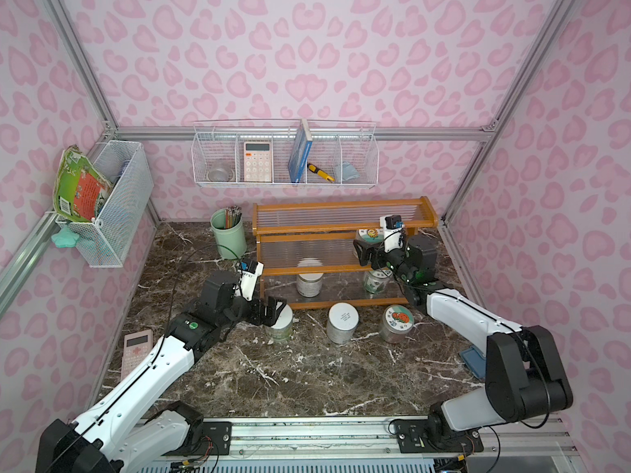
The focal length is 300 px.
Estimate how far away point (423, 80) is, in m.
0.88
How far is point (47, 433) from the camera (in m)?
0.40
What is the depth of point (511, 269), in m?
0.94
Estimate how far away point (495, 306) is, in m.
1.01
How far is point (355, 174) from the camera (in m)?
1.01
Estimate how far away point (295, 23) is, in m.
0.78
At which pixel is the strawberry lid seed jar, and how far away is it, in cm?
(396, 317), 86.4 cm
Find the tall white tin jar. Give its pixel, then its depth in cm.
(342, 323), 84.5 cm
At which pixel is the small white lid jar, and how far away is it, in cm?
(310, 285), 94.4 cm
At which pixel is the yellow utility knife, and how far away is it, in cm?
(313, 168), 98.7 cm
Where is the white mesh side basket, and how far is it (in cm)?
(106, 241), 74.2 cm
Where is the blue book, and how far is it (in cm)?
(302, 146), 87.2 cm
